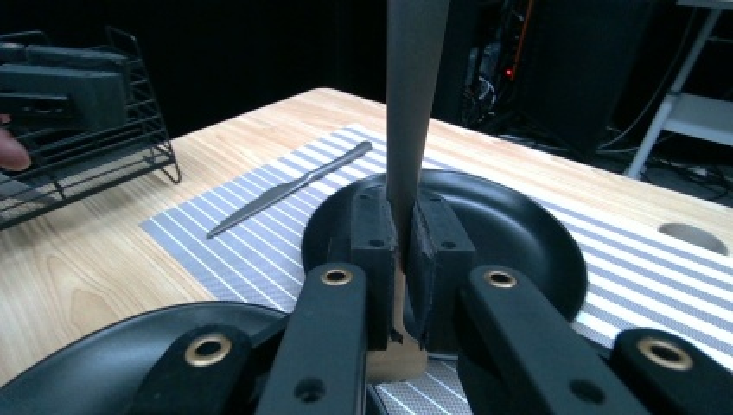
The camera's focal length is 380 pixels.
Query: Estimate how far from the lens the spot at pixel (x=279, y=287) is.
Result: 11.3 inches
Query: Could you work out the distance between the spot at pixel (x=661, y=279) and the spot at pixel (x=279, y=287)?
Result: 11.7 inches
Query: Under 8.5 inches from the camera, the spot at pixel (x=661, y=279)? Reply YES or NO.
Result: NO
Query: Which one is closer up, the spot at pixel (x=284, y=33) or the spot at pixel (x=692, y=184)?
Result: the spot at pixel (x=284, y=33)
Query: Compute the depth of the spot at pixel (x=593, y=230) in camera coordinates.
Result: 13.4 inches
